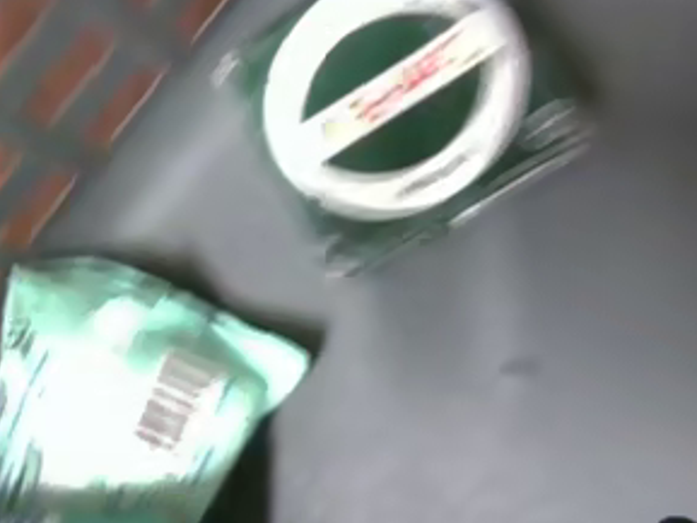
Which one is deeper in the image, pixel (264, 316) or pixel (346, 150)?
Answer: Pixel (264, 316).
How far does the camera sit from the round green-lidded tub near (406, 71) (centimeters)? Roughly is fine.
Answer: 18 cm.
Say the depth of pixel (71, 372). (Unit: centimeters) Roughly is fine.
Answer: 19 cm.
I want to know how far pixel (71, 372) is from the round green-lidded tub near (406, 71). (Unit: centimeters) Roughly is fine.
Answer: 11 cm.
